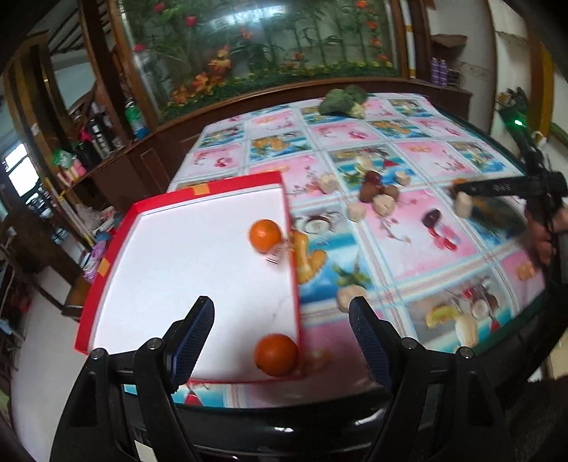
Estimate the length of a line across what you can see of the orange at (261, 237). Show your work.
Actual span ~ 3.3 cm
Opposite edges: (252, 245), (277, 224)
Span in the image = sqrt((277 - 252)**2 + (245 - 224)**2) = 33 px
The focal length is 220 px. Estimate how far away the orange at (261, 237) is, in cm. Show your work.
Depth = focal length * actual span / span in the image = 220 * 3.3 / 33 = 22.0 cm
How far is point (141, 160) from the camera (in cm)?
119.7
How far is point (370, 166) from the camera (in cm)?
32.4
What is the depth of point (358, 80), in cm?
106.7
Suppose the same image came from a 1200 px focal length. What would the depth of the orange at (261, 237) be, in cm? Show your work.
Depth = focal length * actual span / span in the image = 1200 * 3.3 / 33 = 120.0 cm
